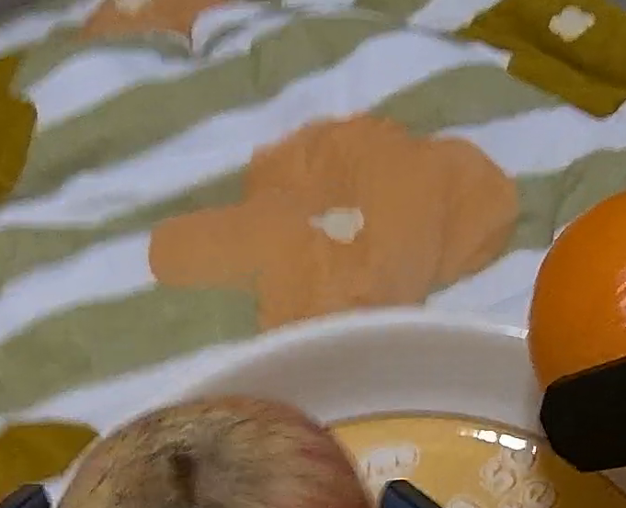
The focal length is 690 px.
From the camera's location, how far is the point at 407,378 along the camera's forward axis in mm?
194

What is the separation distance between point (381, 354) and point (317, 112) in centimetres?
45.0

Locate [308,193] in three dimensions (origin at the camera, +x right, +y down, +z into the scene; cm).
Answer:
(-0.3, -4.9, 55.8)

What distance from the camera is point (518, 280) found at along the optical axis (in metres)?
0.480

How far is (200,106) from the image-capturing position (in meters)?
0.622

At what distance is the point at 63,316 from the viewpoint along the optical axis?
0.490m

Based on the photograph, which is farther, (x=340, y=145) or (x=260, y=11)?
(x=260, y=11)

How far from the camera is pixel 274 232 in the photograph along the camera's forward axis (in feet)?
1.734

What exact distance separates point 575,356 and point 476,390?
0.234ft

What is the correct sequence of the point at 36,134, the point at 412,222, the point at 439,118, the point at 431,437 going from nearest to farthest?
the point at 431,437, the point at 412,222, the point at 439,118, the point at 36,134

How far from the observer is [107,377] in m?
0.454

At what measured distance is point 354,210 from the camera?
1.751 ft

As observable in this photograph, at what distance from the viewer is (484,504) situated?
0.176 metres

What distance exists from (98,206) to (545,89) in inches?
16.93

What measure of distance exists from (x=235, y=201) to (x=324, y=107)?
0.127 metres

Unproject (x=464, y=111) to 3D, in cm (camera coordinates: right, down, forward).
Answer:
(13.4, -12.5, 58.2)

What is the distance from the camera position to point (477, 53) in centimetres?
64.8

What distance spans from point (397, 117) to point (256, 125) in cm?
12.6

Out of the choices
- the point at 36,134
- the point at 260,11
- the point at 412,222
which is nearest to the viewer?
the point at 412,222

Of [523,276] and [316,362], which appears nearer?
[316,362]

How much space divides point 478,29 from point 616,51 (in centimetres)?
16.9

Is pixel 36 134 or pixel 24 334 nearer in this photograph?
pixel 24 334

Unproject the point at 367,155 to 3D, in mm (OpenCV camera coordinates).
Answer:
(46, -82, 568)
